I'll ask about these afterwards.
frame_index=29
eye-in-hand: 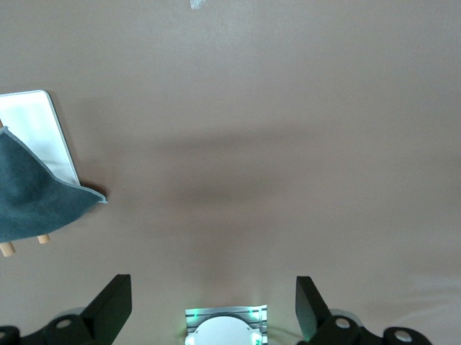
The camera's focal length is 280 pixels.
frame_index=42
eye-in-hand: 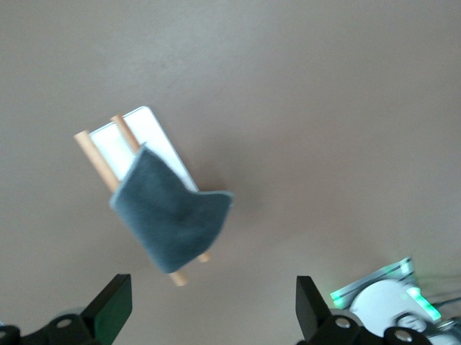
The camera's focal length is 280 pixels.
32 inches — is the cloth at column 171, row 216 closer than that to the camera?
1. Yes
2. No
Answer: 1. Yes
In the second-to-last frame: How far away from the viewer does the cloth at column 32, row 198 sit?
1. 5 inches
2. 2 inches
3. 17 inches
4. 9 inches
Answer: 3. 17 inches
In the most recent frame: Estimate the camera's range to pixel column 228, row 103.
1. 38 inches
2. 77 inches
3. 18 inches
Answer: 3. 18 inches
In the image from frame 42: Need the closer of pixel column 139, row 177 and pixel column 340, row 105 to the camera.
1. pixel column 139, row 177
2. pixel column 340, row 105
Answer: 1. pixel column 139, row 177
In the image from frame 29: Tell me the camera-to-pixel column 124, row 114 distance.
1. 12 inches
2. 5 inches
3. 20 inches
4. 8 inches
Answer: 3. 20 inches
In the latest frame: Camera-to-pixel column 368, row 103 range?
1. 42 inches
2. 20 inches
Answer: 2. 20 inches
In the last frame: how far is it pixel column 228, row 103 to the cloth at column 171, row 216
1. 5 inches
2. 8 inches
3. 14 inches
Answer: 2. 8 inches
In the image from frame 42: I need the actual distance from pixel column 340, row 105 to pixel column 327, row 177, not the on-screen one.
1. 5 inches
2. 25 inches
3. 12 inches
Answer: 1. 5 inches
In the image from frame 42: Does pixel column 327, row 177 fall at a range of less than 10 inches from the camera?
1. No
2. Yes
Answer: 1. No
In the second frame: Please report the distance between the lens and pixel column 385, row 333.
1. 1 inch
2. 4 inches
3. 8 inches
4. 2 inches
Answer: 2. 4 inches
